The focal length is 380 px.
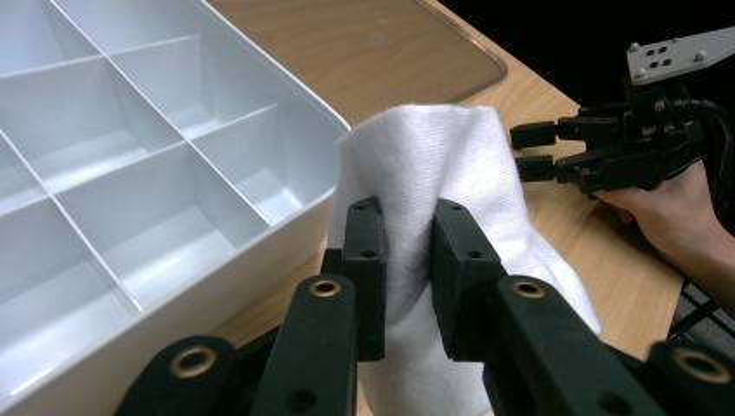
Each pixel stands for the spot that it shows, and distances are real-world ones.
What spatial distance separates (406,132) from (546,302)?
5.3 cm

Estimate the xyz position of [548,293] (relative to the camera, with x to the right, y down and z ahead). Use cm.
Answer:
(3.4, 1.6, 7.0)

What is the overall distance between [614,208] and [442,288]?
17.16 inches

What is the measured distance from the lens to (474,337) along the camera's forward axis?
0.265ft

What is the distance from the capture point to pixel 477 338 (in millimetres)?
81

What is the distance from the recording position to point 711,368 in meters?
0.06

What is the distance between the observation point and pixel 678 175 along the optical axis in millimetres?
347

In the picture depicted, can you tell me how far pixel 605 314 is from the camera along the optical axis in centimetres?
35.3

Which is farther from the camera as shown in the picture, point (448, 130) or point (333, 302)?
point (448, 130)

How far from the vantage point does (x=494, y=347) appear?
0.08 metres

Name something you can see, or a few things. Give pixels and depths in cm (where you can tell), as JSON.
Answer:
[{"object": "tray wall", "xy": [286, 148]}, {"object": "white cloth", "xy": [434, 163], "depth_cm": 10.2}]

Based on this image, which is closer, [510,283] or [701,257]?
[510,283]

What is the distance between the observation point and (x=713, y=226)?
356 mm

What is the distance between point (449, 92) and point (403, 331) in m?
0.47

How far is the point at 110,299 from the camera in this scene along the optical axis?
0.838 feet

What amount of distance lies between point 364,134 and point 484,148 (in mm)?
47

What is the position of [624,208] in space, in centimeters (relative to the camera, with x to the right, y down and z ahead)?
(26.1, 0.0, 38.0)

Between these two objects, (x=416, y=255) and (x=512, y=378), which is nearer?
(x=512, y=378)
